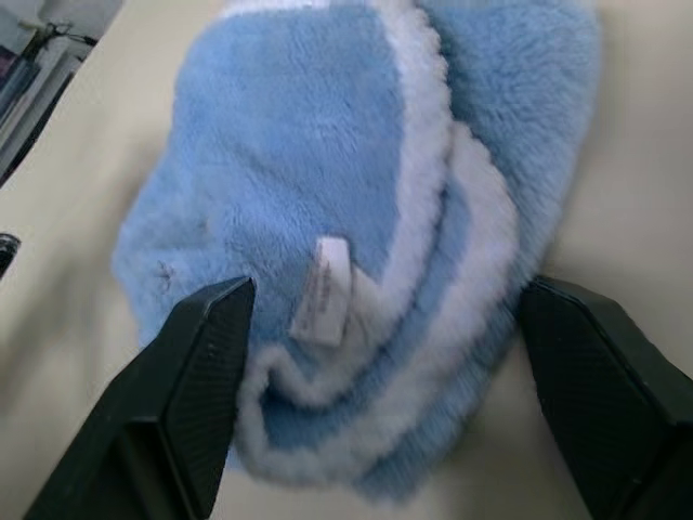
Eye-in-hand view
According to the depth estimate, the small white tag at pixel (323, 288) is 9 cm from the camera.
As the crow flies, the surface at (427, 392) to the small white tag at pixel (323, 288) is 3 cm.
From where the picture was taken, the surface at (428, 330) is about 8 cm away.
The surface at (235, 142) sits 13 cm from the camera.
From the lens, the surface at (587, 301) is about 7 cm away.
